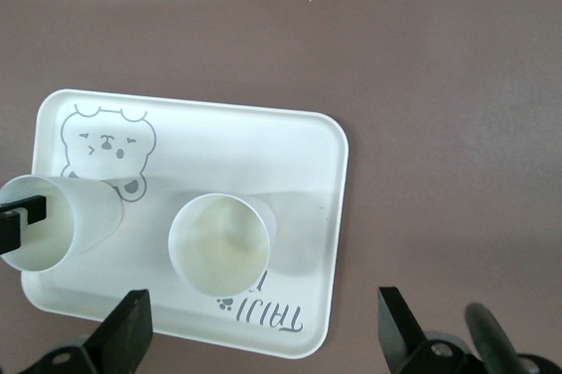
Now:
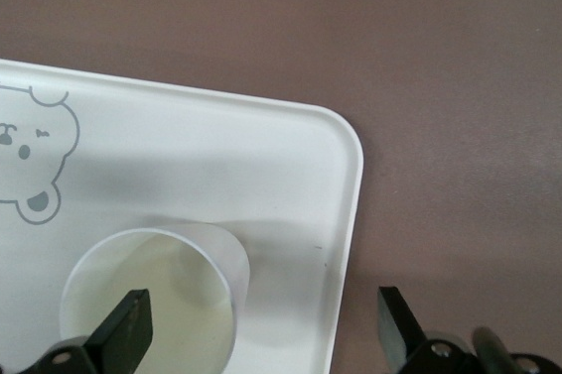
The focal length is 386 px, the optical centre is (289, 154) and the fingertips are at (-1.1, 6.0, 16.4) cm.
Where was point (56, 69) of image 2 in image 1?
[136, 97]
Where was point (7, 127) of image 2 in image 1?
[107, 137]
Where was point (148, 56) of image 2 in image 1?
[199, 83]
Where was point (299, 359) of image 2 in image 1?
[311, 284]
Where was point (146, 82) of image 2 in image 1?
[199, 102]
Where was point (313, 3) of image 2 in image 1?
[310, 40]
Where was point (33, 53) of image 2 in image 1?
[120, 86]
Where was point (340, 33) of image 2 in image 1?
[329, 60]
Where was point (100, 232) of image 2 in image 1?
[176, 204]
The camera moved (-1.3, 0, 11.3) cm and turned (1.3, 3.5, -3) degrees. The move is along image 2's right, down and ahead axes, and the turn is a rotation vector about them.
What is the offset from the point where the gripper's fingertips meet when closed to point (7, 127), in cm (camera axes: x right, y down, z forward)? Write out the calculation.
Same point in image 1: (107, 137)
Lens distortion: small
Corrected for the turn = (107, 137) rotated by (-1.3, -3.5, 3) degrees = (78, 135)
Shift in x = 78 - 7 = 71 px
Pixels from centre = 78 - 289 = -211 px
Depth = (focal length * move right - pixels from centre * move ahead) / shift = (386 * (-1.3) - (-211) * 11.3) / 71 = (-501.8 - (-2384.3)) / 71 = 1882.5 / 71 = 26.5 cm
Right of the camera ~ -19.6 cm
Down from the camera ~ -1.9 cm
From the fingertips = (right, down, depth) - fingertips = (-19.6, -1.9, 26.5) - (-1.1, 6.0, 16.4) = (-18.5, -7.9, 10.1) cm
Would closing now pinch that exact spot? no
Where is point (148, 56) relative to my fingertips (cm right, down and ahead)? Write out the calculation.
Same point in image 1: (199, 83)
Lens distortion: small
Corrected for the turn = (199, 83) rotated by (-1.3, -3.5, 3) degrees = (178, 86)
Shift in x = 178 - 148 = 30 px
Pixels from centre = 178 - 289 = -111 px
Depth = (focal length * move right - pixels from centre * move ahead) / shift = (386 * (-1.3) - (-111) * 11.3) / 30 = (-501.8 - (-1254.3)) / 30 = 752.5 / 30 = 25.1 cm
Right of the camera = (x - centre x) * depth / focal length = (148 - 289) * 25.1 / 386 = -9.2 cm
Down from the camera = (y - centre y) * depth / focal length = (56 - 154) * 25.1 / 386 = -6.4 cm
From the fingertips = (right, down, depth) - fingertips = (-9.2, -6.4, 25.1) - (-1.1, 6.0, 16.4) = (-8.1, -12.4, 8.7) cm
Would closing now pinch that exact spot? no
